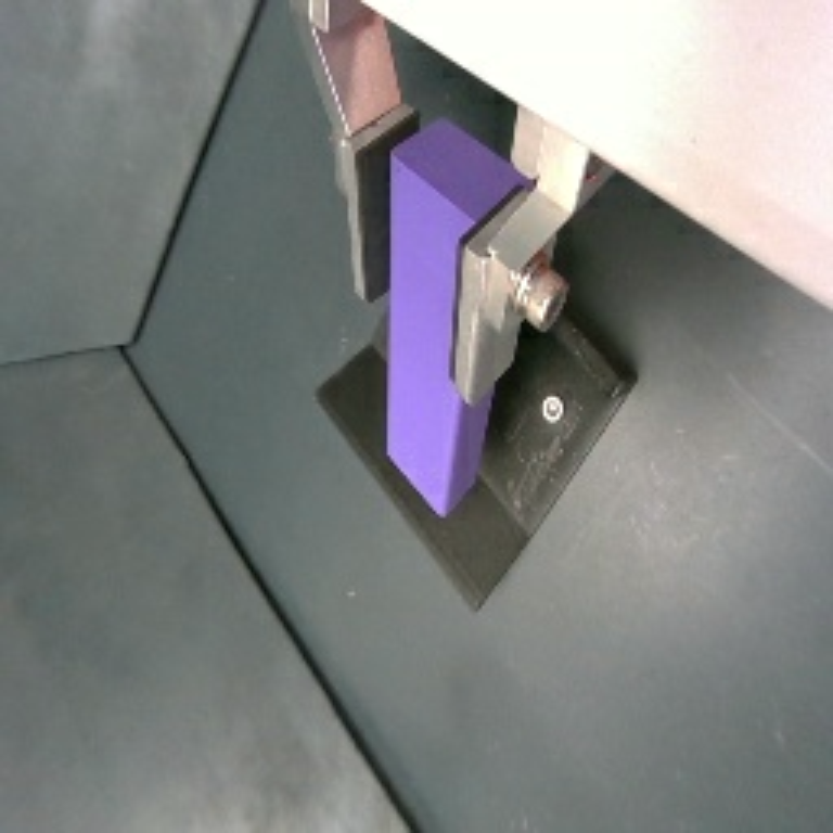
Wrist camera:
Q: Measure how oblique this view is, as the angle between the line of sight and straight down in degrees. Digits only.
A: 27
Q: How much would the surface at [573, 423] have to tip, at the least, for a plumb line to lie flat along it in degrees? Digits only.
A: 89
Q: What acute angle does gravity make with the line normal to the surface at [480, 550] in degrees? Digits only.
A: 51
